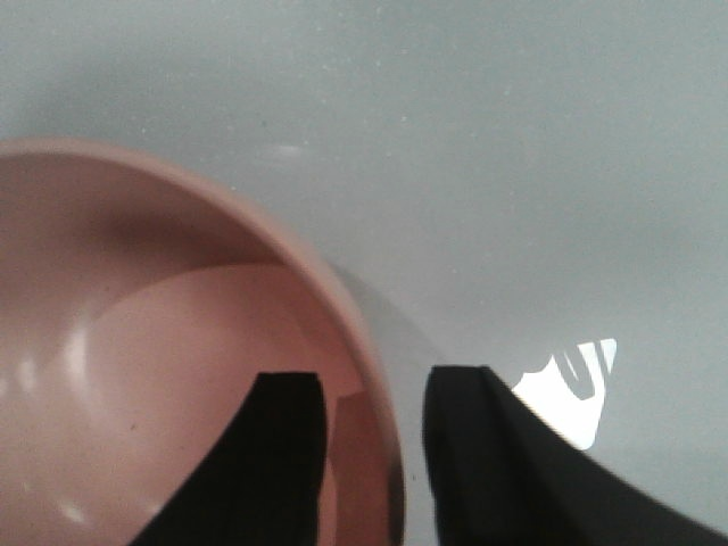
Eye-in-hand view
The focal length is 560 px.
### With the spot at pixel (9,157) as zero, what's the depth of the spot at pixel (179,380)?
Around 0.050 m

### How far is the spot at pixel (634,26) from me, looking through this camera?
Around 0.143 m

### Guess how far the spot at pixel (564,317) is from the lens.
Around 0.162 m

### I'd like to know the distance between the spot at pixel (648,309) and the spot at pixel (634,26).
Around 0.076 m

